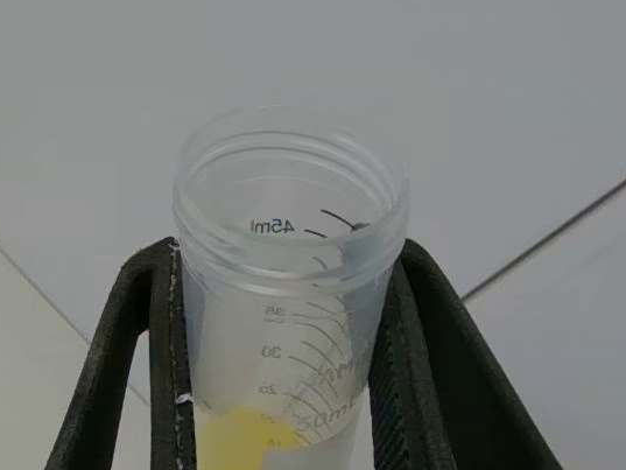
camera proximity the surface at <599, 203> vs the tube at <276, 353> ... the tube at <276, 353>
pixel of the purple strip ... no purple strip in this image
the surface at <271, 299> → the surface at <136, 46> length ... 13.6 inches
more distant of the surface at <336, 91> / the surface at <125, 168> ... the surface at <125, 168>
